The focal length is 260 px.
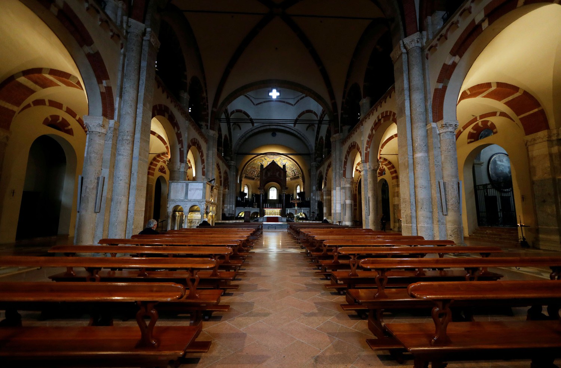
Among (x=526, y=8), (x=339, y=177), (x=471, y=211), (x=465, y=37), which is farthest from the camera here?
(x=339, y=177)

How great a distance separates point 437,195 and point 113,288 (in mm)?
6912

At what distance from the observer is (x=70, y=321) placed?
101 inches

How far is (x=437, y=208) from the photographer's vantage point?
6344mm

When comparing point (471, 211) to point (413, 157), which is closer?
point (413, 157)

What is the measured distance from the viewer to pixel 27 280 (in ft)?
12.0

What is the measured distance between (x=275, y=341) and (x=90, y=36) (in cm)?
685

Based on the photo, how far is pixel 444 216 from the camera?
628 cm

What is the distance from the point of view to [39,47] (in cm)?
621

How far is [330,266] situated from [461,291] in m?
2.63

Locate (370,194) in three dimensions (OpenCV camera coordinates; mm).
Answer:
(3903, 463, 11141)

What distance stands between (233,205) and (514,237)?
1989 cm

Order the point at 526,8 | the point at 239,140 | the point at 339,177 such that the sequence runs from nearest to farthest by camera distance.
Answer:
the point at 526,8
the point at 339,177
the point at 239,140

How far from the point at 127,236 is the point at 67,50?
4.35 metres

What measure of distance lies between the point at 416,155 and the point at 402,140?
2.48 ft

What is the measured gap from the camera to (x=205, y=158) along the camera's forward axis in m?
14.7

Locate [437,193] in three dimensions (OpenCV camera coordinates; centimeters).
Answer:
(391, 24, 641)

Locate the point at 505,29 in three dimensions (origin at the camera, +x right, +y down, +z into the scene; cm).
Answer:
(509, -350, 581)

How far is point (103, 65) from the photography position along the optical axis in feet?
19.3

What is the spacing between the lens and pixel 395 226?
15.3m

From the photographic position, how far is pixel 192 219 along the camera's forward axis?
1142 centimetres

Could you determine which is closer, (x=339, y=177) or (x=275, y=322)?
(x=275, y=322)

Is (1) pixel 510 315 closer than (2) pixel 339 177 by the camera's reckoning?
Yes
